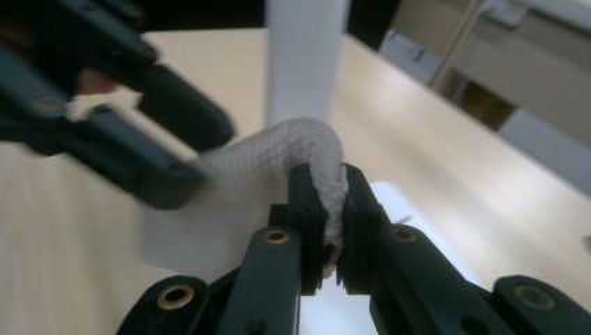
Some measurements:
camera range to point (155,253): 6 inches
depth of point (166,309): 2 inches
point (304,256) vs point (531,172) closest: point (304,256)
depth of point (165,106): 5 inches
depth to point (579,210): 14 inches
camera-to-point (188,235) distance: 5 inches
